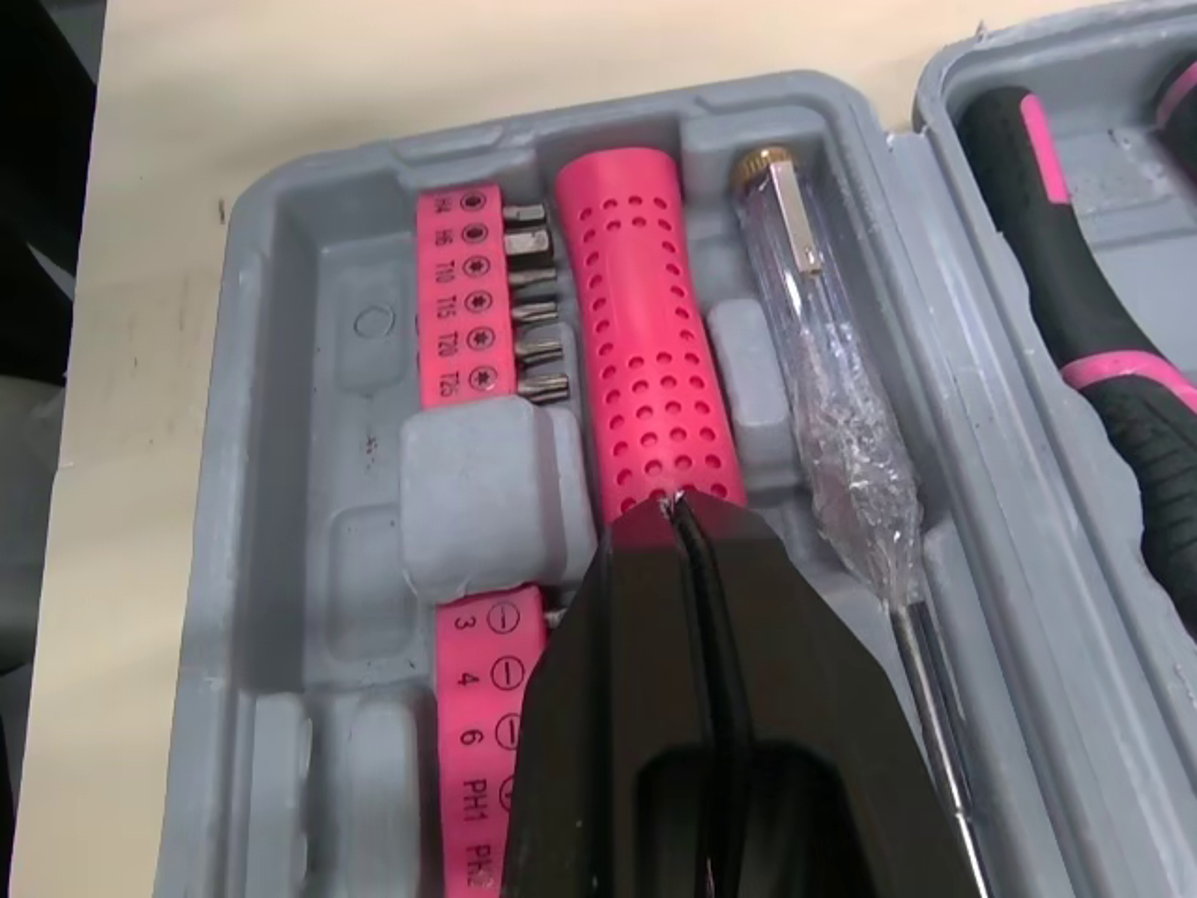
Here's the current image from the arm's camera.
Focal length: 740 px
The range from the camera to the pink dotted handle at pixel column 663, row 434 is 10.9 cm.
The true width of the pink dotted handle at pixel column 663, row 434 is 1.9 cm.
